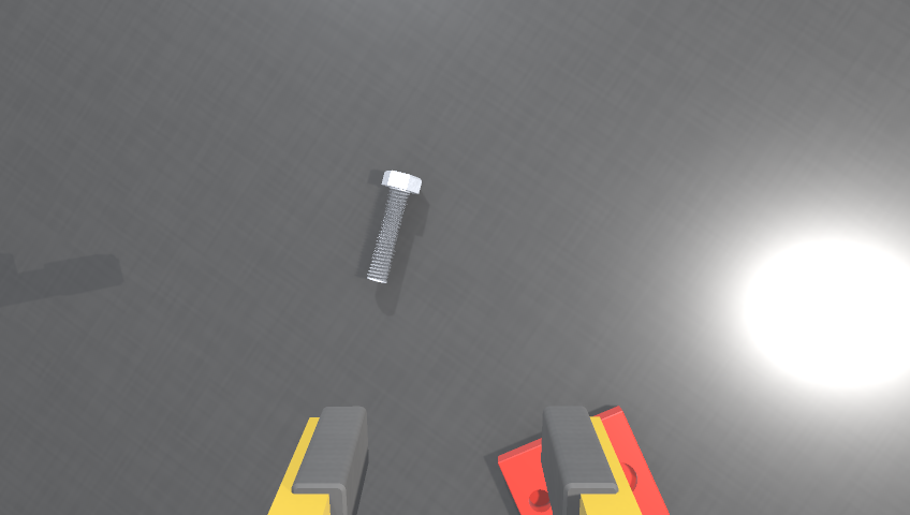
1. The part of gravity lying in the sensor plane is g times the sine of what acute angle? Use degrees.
5
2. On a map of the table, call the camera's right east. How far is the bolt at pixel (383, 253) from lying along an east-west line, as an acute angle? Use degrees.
76
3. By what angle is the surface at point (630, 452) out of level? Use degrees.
0
